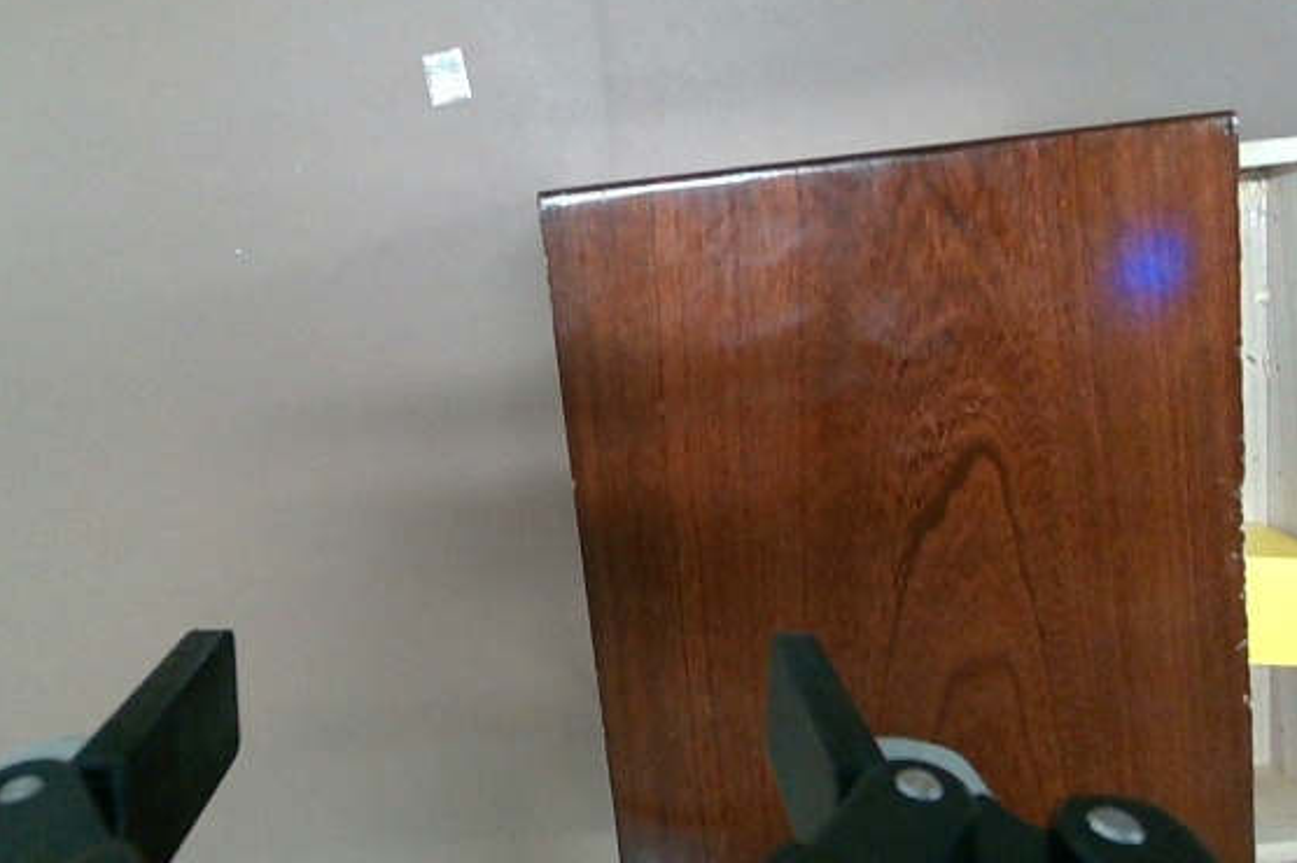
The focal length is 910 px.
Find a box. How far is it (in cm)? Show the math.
Location: (903, 493)
Endpoints: (577, 505), (1240, 488)
Apparent size = √((1240 - 577)² + (505 - 488)²) = 663 px
True size ≈ 25.2 cm
Depth = focal length × true size / apparent size = 910 × 25.2 / 663 = 34.6 cm
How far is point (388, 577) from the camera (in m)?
0.578
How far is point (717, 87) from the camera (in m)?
0.531
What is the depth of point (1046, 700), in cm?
35.6
